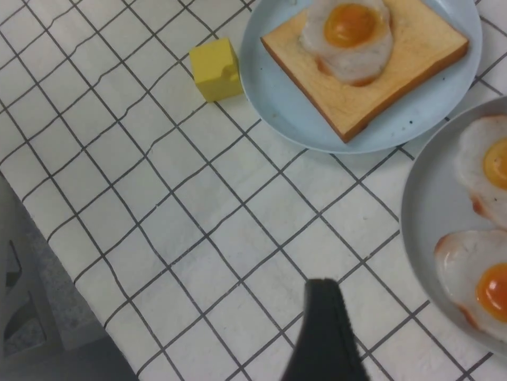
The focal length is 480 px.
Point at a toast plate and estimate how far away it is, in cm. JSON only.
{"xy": [286, 110], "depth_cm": 39.9}
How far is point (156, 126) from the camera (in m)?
0.43
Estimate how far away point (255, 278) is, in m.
0.36
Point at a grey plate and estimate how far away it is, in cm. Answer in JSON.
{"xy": [437, 212], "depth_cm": 34.3}
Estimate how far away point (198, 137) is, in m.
0.41
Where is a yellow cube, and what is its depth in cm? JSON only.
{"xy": [211, 56], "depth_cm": 39.3}
